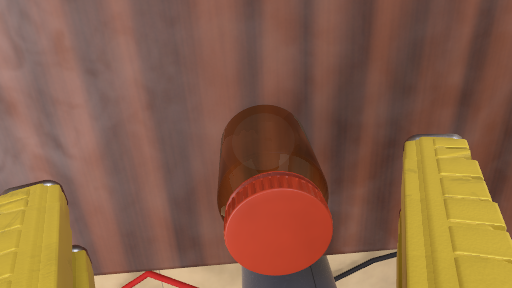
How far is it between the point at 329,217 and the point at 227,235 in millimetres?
57

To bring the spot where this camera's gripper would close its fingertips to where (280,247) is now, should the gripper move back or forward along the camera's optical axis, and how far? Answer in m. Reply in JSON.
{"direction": "forward", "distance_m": 0.067}

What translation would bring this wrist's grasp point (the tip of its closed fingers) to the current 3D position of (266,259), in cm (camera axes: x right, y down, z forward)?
(1.2, 4.3, 7.0)

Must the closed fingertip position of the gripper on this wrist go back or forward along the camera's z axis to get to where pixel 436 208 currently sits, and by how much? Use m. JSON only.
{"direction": "back", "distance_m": 0.051}

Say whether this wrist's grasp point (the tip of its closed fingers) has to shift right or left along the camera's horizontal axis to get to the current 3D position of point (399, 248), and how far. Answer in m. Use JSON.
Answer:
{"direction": "right", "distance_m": 0.055}

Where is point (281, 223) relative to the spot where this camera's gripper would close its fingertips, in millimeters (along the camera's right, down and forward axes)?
(20, 20, 59)

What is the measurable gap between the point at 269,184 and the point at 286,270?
0.057m

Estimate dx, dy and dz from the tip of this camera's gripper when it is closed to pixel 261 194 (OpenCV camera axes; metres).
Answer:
(0.009, 0.003, 0.051)

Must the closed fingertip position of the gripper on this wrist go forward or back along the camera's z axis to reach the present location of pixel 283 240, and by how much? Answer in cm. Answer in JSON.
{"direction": "forward", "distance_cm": 6.5}

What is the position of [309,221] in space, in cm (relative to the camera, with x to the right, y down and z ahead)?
(2.9, 4.3, 20.5)

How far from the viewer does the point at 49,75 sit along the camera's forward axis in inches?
11.15

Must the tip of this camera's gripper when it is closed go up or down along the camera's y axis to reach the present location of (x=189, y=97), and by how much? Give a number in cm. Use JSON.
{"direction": "up", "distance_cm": 6.1}

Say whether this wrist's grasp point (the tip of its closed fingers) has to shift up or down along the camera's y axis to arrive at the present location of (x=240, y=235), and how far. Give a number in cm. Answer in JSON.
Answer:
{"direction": "down", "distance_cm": 2.7}

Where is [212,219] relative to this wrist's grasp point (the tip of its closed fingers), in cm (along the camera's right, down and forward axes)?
(-3.4, 4.7, 20.4)

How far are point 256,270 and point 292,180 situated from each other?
0.059 meters

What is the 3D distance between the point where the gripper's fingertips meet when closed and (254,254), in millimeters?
79

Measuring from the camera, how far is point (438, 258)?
0.079 m

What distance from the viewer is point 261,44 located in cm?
28.2

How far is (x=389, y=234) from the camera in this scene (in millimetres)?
368

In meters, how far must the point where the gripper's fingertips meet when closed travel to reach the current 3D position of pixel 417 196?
0.067
